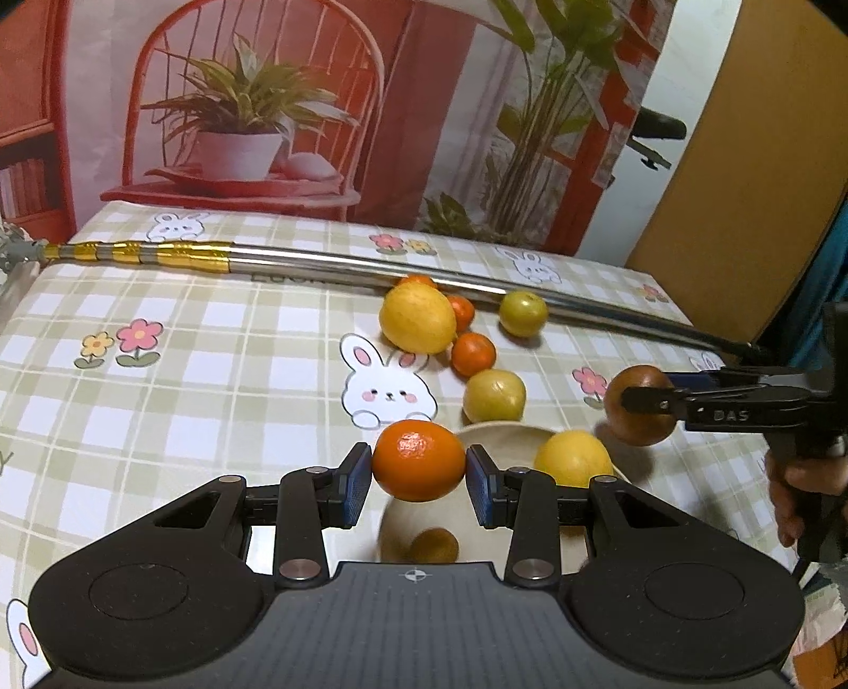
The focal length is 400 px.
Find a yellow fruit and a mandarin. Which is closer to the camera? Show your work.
Yellow fruit: at (573, 457), depth ≈ 22.1 cm
Mandarin: at (418, 460), depth ≈ 14.0 cm
Compare the depths: 14.0 < 22.1
Answer: mandarin
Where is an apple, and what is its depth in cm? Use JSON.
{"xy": [641, 429], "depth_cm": 25.8}
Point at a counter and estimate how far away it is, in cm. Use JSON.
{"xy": [185, 371], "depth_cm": 25.6}
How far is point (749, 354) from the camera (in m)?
0.533
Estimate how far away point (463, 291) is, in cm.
39.1
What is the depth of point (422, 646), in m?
0.042
